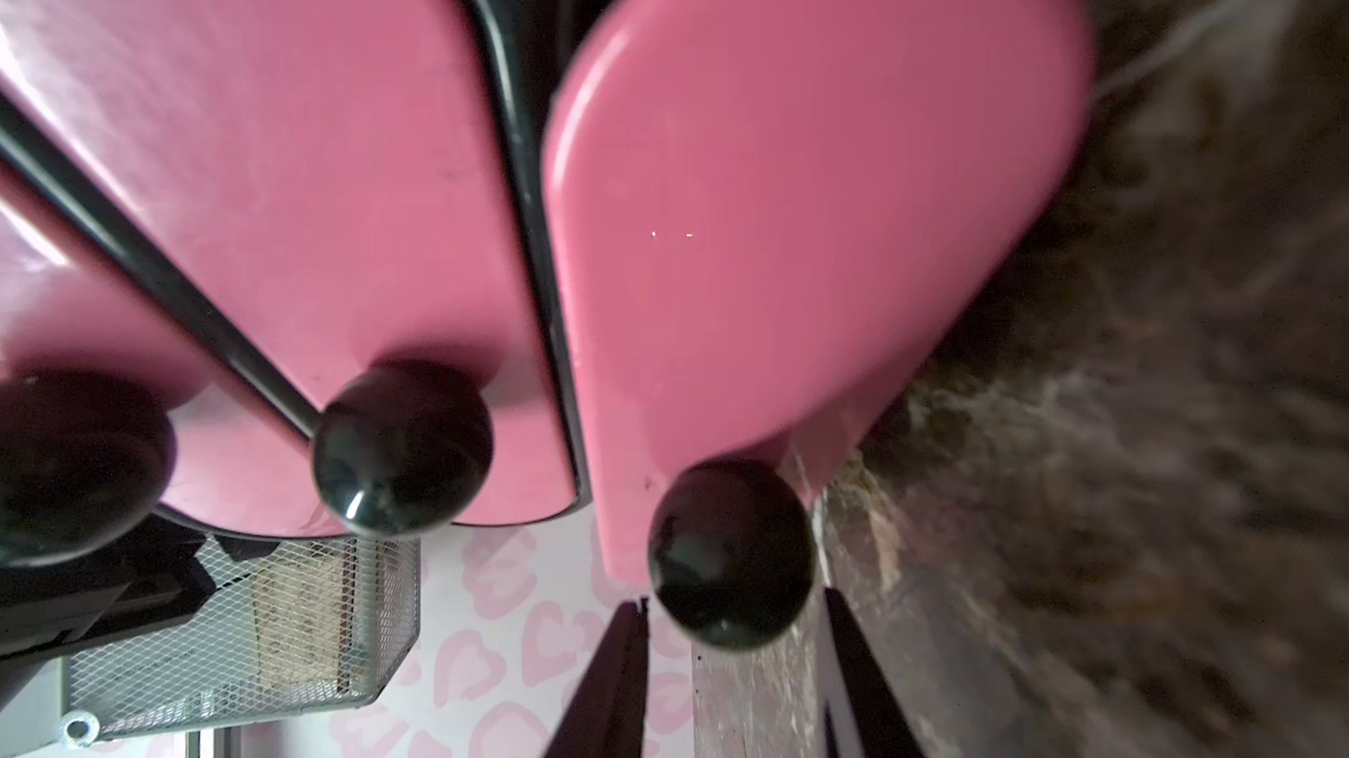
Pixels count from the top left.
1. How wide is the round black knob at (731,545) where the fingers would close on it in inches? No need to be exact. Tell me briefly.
1 inch
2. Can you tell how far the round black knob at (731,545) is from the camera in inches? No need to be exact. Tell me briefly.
3 inches.
